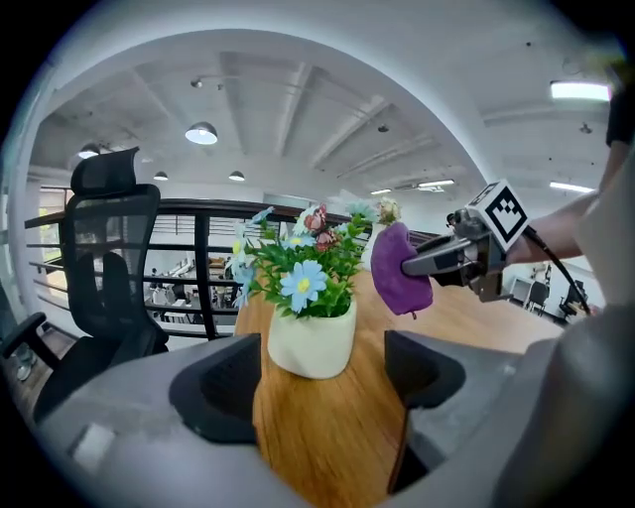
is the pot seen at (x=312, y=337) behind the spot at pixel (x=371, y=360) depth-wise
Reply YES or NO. NO.
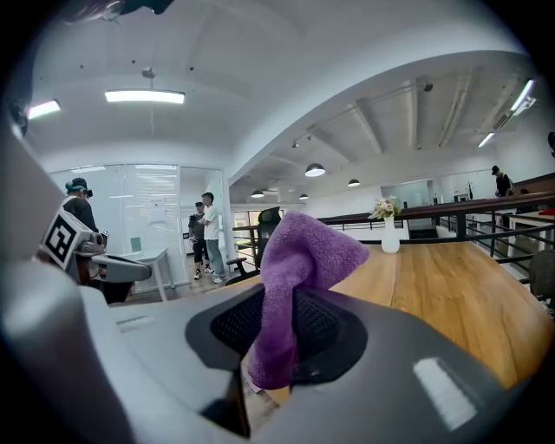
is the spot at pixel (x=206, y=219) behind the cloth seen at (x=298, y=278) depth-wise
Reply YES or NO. YES.
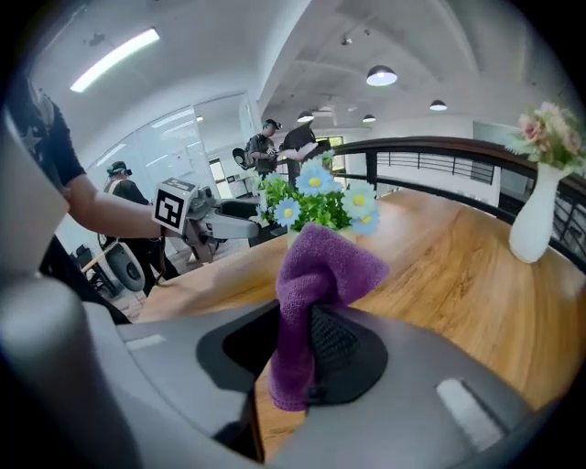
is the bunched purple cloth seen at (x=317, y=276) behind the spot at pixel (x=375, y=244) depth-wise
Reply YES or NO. NO.
